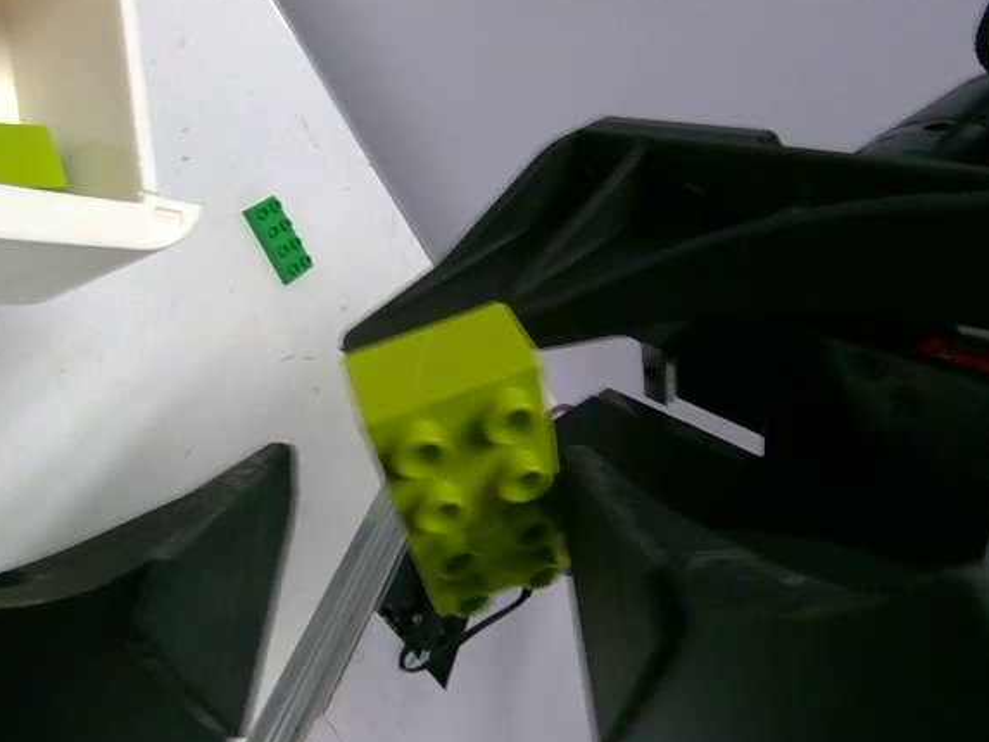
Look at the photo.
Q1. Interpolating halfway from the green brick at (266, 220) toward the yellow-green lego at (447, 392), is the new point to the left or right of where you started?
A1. right

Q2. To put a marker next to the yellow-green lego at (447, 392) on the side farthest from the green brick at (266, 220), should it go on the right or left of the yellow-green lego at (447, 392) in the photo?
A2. right

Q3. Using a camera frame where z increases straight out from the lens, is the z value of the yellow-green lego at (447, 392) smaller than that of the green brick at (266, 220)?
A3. yes

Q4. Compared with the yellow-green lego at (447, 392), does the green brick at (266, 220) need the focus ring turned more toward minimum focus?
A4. no

